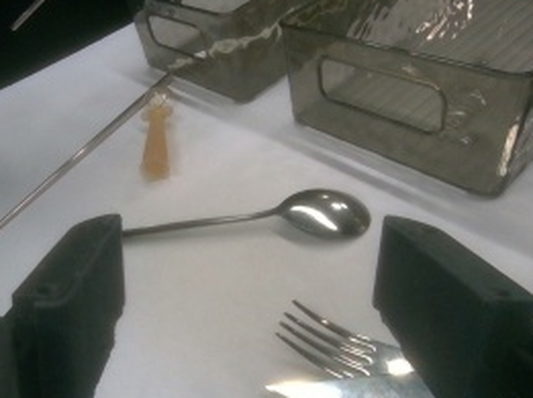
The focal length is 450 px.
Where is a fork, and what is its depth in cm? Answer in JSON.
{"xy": [346, 354], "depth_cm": 20.0}
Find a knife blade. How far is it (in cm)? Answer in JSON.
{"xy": [382, 392], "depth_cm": 18.1}
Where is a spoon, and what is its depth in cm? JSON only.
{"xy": [325, 213], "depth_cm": 25.7}
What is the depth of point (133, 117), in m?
0.40
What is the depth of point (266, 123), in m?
0.34
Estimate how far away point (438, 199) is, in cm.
25.3
